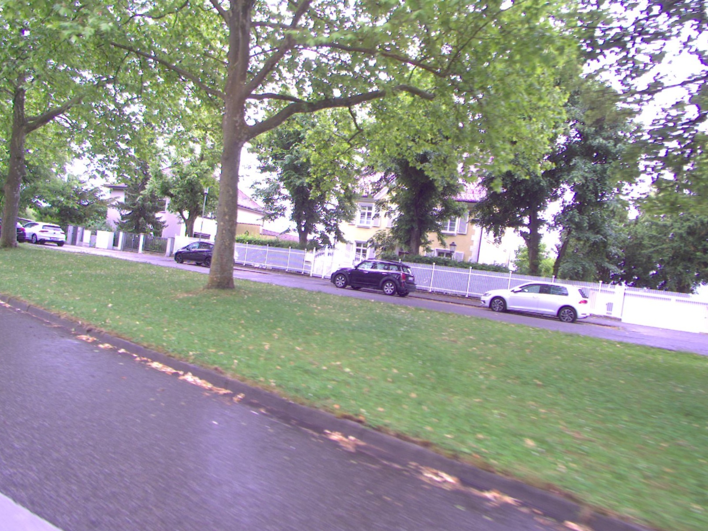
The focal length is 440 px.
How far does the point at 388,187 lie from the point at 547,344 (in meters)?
23.5

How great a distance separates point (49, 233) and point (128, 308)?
27.2 meters

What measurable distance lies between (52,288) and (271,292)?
5.43 meters

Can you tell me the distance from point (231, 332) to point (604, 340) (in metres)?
8.87

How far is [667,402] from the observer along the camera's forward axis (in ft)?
17.6

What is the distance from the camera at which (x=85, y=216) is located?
4638 cm

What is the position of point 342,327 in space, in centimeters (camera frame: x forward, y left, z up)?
(864, 22, -118)

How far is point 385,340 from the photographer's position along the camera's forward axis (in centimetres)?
791

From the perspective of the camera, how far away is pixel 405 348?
7.45 m

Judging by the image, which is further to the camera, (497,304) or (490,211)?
(490,211)

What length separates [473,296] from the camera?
23.7m

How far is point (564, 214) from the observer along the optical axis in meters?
22.9

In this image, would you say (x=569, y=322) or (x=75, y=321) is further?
(x=569, y=322)

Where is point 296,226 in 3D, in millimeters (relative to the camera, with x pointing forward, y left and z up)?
(31411, 4071, 2669)

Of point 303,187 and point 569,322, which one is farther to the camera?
point 303,187

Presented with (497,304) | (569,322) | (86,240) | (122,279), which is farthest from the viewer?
(86,240)

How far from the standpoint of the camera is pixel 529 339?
9.05 meters

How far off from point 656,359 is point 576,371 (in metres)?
3.08

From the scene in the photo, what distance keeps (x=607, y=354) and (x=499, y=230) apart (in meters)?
19.3

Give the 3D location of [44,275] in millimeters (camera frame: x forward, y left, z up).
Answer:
(13720, 9482, -284)

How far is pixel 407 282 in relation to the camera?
2025 cm

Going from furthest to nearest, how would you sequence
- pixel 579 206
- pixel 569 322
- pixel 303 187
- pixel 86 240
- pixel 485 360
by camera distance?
pixel 86 240 > pixel 303 187 > pixel 579 206 > pixel 569 322 > pixel 485 360

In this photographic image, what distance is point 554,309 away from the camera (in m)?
16.7
